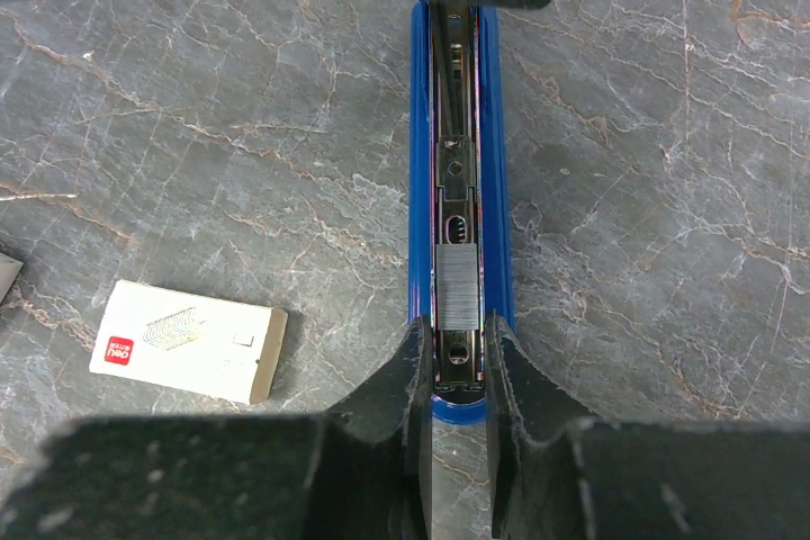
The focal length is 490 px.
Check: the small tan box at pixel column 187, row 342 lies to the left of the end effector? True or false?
true

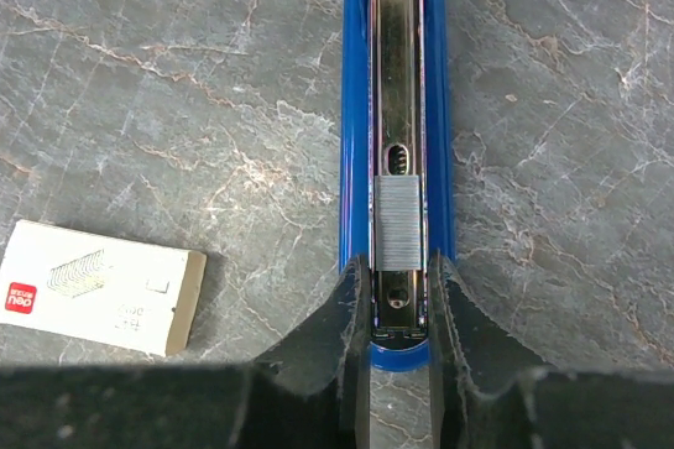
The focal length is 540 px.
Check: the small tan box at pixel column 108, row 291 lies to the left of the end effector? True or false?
true

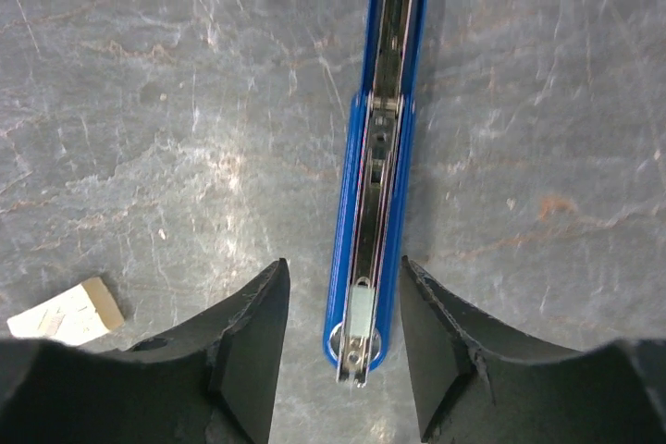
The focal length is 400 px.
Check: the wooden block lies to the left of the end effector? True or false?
true

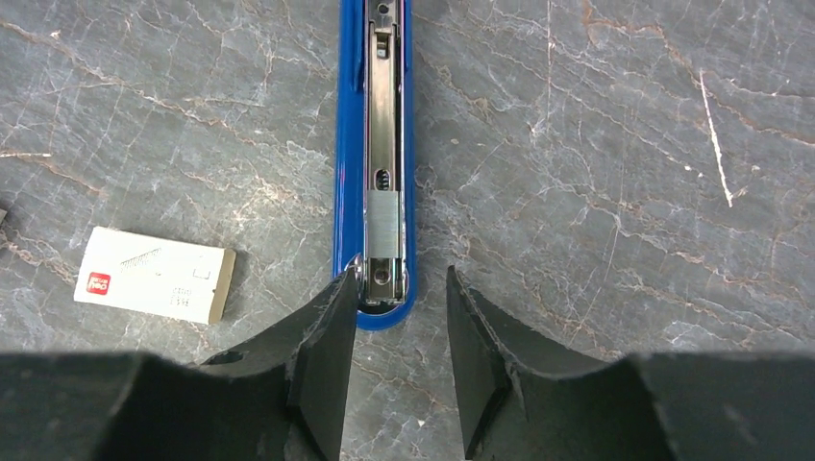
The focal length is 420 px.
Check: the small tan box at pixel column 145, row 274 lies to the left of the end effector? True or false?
true

